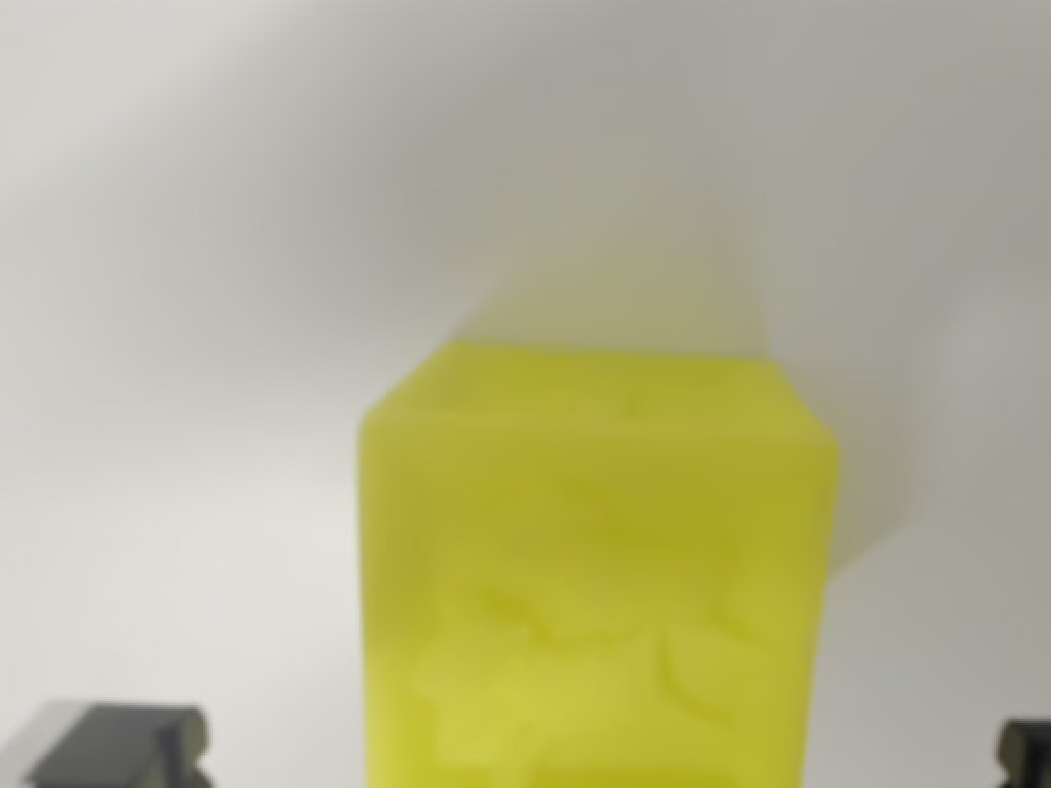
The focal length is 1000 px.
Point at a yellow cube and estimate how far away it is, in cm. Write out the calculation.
Location: (598, 526)
Edge pixels: (364, 587), (821, 599)
Apparent span = √((821 - 364)² + (599 - 587)²) = 457 px
True span ≈ 5.3 cm
Distance = focal length · true span / apparent span = 1000 · 5.3 / 457 = 11.6 cm
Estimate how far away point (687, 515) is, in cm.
11.3
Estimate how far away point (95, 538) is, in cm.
16.6
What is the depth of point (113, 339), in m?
0.157
